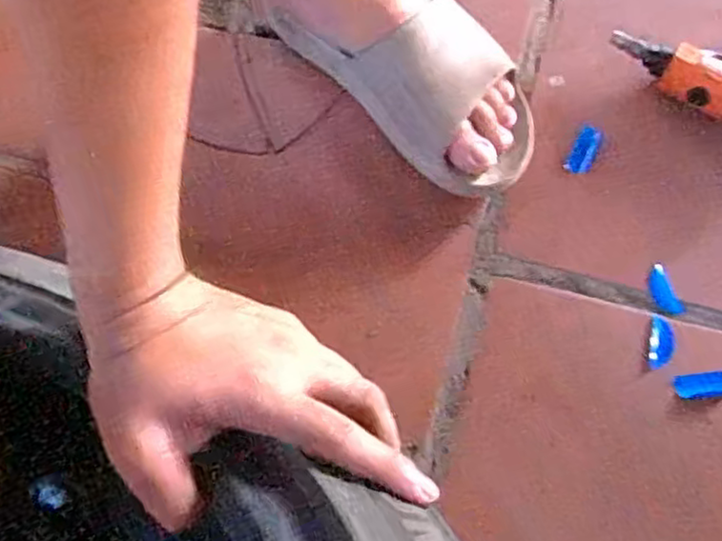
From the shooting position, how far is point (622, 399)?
0.495 metres

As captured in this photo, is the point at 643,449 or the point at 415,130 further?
the point at 415,130

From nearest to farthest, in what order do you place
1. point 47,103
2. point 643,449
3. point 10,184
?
point 47,103
point 643,449
point 10,184

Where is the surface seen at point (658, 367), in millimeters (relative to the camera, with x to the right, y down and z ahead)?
(218, 71, 499)

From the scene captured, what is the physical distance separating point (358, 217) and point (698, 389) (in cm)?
28.6

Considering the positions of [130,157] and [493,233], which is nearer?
[130,157]

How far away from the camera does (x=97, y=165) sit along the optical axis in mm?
300

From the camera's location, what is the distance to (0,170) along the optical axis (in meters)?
0.601

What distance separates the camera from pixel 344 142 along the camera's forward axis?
57.2 cm

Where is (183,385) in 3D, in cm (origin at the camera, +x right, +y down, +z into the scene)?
(-7.7, 5.0, 31.0)

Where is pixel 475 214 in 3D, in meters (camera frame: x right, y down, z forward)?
(0.089, -0.044, 0.541)

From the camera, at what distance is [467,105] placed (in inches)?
20.58

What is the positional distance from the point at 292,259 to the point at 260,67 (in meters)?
0.162

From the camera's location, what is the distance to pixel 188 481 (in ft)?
1.015

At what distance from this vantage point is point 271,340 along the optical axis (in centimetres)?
33.7

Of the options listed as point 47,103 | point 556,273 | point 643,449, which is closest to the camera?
point 47,103

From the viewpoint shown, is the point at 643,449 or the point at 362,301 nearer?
the point at 643,449

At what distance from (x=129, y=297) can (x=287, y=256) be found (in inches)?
10.13

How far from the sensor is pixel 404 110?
21.20 inches

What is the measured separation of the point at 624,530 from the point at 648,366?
0.117 metres

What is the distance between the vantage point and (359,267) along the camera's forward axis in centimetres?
55.5

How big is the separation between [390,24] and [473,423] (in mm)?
295

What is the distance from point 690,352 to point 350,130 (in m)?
0.314
